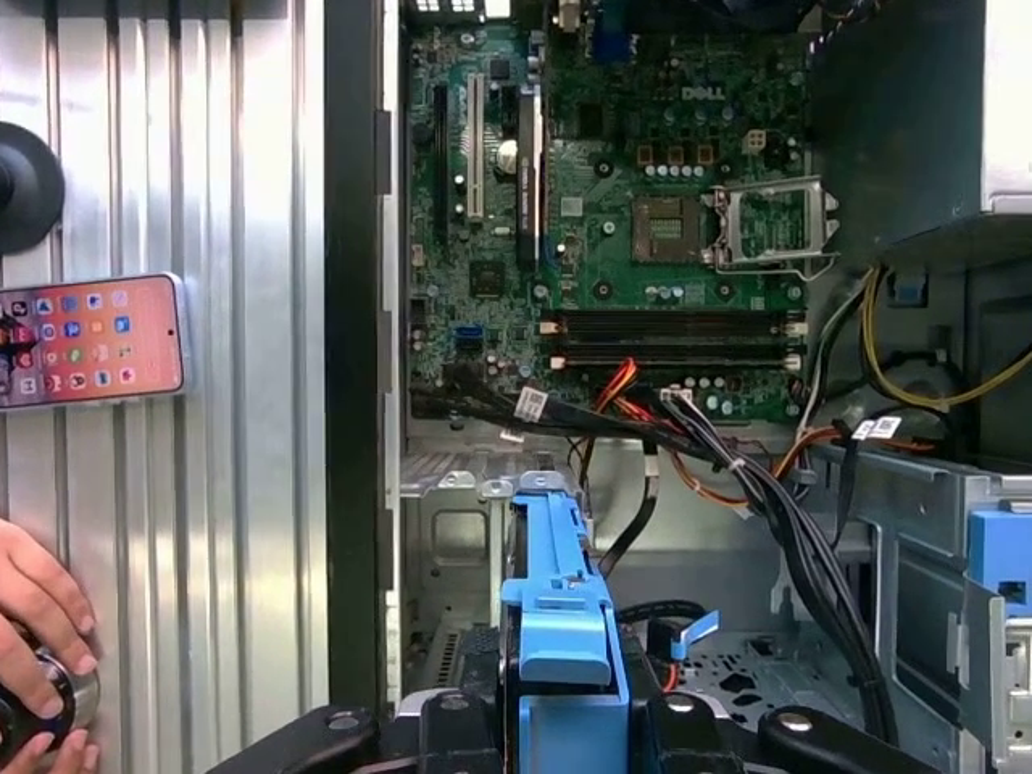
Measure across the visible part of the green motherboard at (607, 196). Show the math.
Physical span ≈ 19.7 cm
Opposite edges: (600, 384), (612, 64)
Apparent span = sqrt((612 - 600)^2 + (384 - 64)^2) = 320 px
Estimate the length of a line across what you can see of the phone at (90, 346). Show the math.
Physical span ≈ 7.6 cm
Opposite edges: (85, 282), (96, 401)
Apparent span = sqrt((96 - 85)^2 + (401 - 282)^2) = 120 px
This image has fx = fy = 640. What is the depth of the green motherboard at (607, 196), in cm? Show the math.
Distance from the camera = focal length * physical span / apparent span = 640 * 19.7 / 320 = 39.4 cm
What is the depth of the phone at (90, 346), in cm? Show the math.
Distance from the camera = focal length * physical span / apparent span = 640 * 7.6 / 120 = 40.5 cm
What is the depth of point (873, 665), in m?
0.28
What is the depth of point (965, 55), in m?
0.27
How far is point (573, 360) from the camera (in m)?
0.38
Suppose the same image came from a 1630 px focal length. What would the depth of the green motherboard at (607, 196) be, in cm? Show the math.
Distance from the camera = focal length * physical span / apparent span = 1630 * 19.7 / 320 = 100.3 cm
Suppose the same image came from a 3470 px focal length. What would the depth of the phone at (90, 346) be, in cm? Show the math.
Distance from the camera = focal length * physical span / apparent span = 3470 * 7.6 / 120 = 219.8 cm
